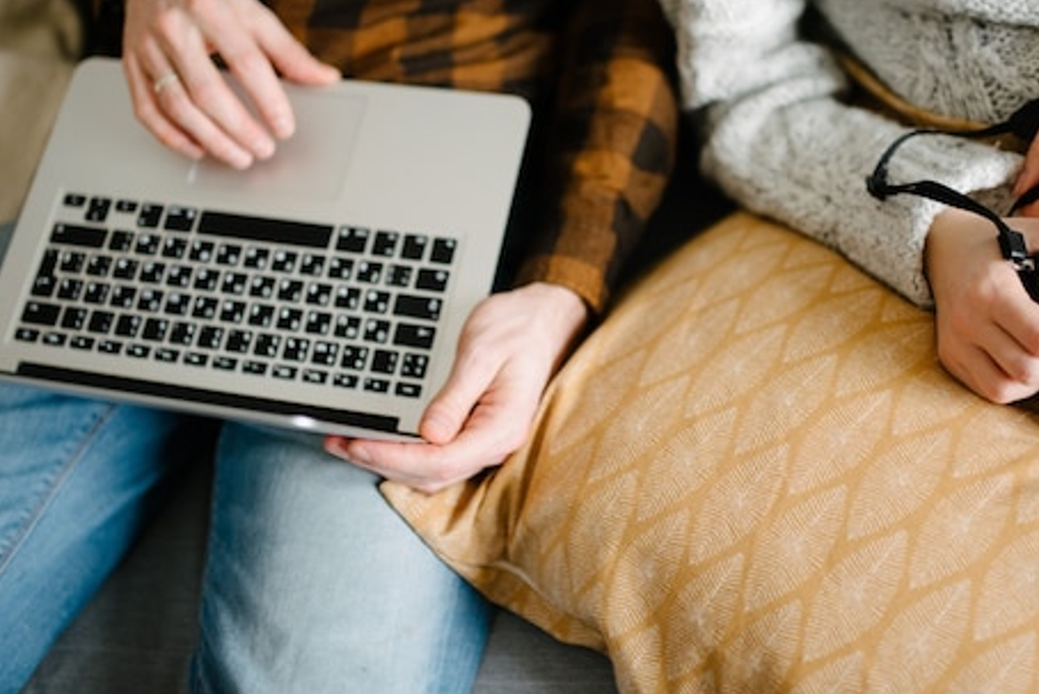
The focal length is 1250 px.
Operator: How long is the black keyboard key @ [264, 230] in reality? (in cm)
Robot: ~8.6 cm
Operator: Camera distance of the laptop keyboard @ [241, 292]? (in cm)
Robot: ~80.2 cm
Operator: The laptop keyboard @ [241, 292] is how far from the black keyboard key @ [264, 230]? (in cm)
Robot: ~4.3 cm
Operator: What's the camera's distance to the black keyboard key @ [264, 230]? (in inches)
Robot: ~32.1 in
